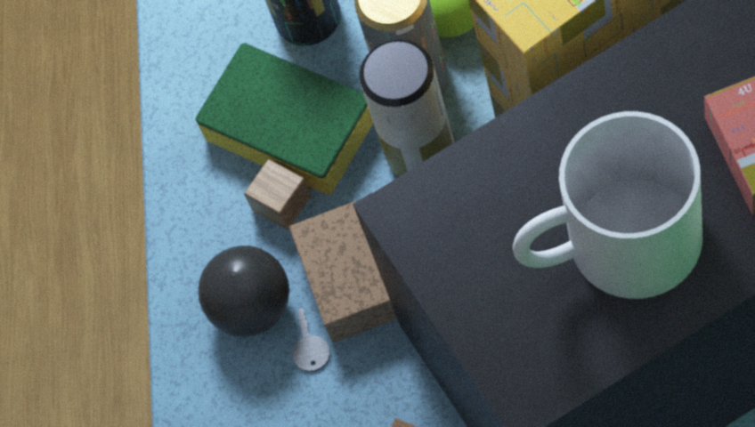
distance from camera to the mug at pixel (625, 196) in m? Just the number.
1.36
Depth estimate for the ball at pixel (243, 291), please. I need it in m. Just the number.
1.55
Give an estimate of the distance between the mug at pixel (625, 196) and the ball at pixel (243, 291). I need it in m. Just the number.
0.32
